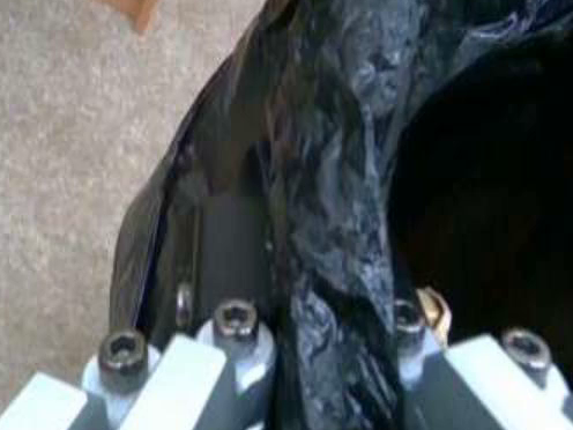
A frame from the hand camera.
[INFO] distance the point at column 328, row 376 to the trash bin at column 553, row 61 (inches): 5.7
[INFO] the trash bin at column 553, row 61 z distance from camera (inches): 7.7
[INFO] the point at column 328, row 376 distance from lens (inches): 3.5
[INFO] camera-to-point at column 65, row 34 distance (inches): 22.9
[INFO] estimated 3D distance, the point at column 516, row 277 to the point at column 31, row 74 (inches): 18.4
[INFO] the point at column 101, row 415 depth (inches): 3.3
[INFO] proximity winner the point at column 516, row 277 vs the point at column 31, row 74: point at column 516, row 277
